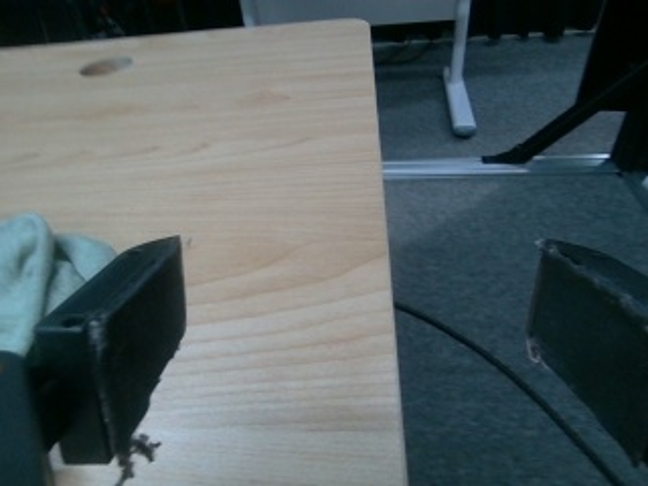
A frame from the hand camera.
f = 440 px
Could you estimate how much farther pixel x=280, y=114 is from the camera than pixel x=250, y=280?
11.6 centimetres

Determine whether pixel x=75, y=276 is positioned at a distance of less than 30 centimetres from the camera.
yes

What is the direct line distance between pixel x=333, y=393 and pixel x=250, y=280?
6.4 centimetres

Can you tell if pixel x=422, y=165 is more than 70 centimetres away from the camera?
yes

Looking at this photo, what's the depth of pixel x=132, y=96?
35.2 centimetres

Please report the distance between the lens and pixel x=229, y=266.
19.5 centimetres

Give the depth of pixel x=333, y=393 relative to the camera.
14.6 centimetres

